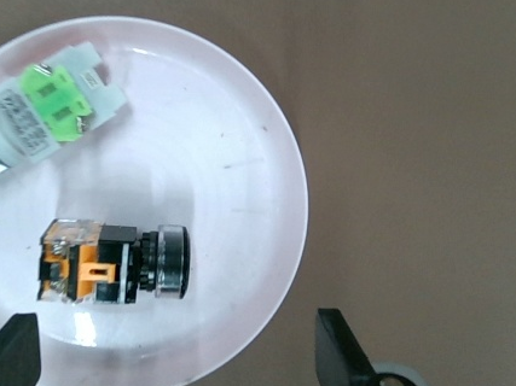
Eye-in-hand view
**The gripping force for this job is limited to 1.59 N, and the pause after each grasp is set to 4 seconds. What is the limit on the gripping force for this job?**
The gripping force is limited to 1.59 N.

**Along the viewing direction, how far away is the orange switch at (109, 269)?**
approx. 8.1 in

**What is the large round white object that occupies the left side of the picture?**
Plate

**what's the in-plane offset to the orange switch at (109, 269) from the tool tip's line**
left: 1.3 in and up: 0.2 in

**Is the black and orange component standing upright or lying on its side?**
The black and orange component is lying on its side.

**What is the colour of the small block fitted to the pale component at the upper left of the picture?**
Bright green

